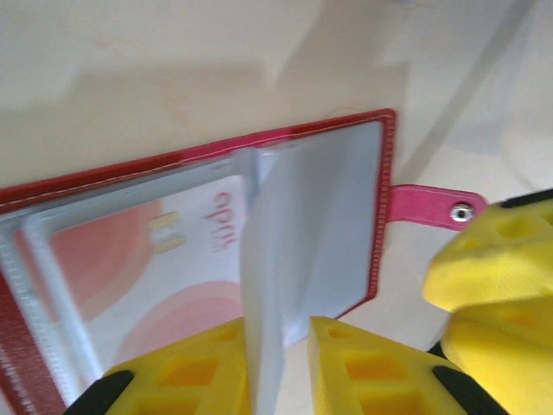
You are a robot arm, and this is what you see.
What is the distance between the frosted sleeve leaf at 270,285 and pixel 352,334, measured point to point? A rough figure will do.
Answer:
~6 cm
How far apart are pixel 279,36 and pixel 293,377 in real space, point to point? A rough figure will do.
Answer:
The distance is about 16 cm.
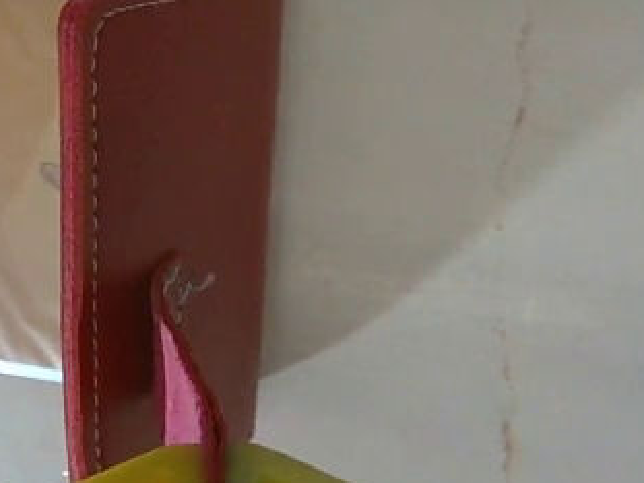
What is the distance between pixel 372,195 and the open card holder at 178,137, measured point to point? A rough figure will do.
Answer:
~6 cm
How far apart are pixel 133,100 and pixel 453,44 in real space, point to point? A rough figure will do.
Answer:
The distance is about 8 cm.
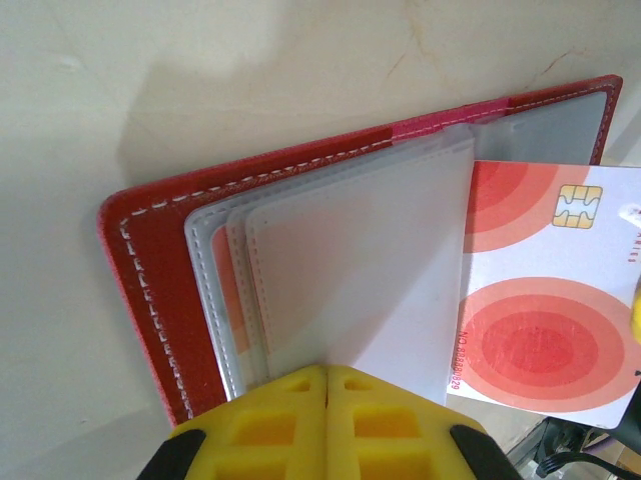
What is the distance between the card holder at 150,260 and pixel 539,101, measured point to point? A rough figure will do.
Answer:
~11 cm
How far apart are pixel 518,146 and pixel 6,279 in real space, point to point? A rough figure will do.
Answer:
The distance is about 11 cm.
